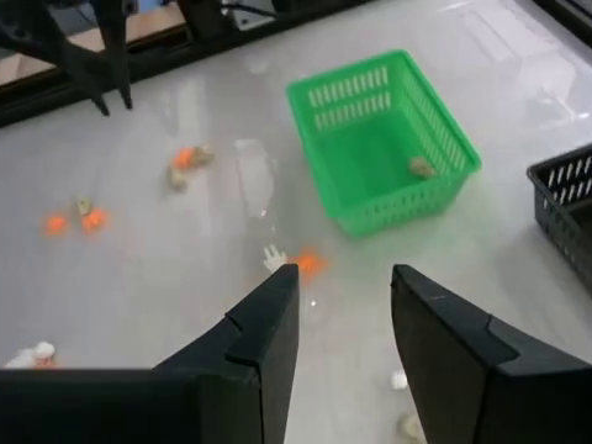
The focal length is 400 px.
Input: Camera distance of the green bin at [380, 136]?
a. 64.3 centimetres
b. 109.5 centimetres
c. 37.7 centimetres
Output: c
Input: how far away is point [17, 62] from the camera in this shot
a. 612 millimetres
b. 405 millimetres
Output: a
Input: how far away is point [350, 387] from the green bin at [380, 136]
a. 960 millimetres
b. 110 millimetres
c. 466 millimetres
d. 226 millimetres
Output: d
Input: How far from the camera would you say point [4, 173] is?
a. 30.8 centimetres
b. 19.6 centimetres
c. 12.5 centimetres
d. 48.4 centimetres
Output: d
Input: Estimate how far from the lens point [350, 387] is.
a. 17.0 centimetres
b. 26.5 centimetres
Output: b
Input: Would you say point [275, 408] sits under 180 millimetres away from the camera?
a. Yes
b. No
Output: a
